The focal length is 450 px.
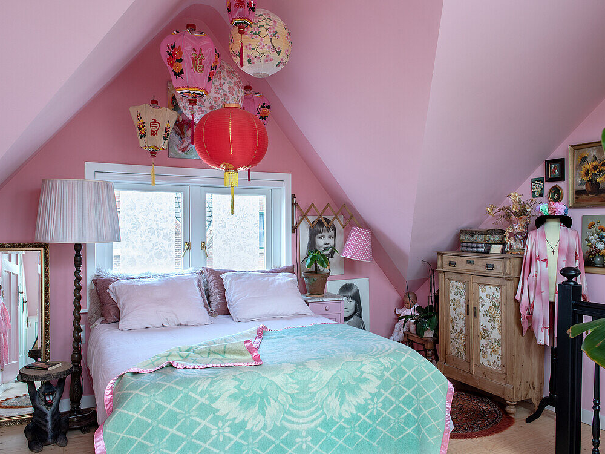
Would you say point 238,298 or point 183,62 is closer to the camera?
point 183,62

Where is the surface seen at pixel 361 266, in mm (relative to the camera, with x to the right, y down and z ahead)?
(585, 392, 4487)

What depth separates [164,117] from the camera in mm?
3263

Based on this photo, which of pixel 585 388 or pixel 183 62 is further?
pixel 585 388

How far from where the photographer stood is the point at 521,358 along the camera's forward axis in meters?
3.22

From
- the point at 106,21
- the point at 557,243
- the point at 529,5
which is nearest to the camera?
the point at 106,21

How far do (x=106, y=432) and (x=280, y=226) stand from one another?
8.66 feet

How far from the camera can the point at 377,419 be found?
215 cm

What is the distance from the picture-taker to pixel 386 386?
86.8 inches

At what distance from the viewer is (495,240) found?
135 inches

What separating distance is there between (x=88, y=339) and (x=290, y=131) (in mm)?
2341

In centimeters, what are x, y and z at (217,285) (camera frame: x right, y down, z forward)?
(-68, 47, 364)

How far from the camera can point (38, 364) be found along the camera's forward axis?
2.91 m

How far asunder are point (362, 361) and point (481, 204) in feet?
6.79

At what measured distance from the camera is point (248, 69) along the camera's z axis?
2.61 m

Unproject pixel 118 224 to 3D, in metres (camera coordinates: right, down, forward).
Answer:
(-1.28, -0.02, 3.18)

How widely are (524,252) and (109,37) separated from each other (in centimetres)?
297

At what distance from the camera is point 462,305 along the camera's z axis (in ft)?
11.8

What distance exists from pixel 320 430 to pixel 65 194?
6.90ft

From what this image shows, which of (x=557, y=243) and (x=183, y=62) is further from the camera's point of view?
(x=557, y=243)

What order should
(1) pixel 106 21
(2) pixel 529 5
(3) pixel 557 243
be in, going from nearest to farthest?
(1) pixel 106 21, (2) pixel 529 5, (3) pixel 557 243

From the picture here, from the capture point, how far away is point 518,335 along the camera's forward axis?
322 centimetres

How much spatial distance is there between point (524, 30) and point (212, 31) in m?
2.56
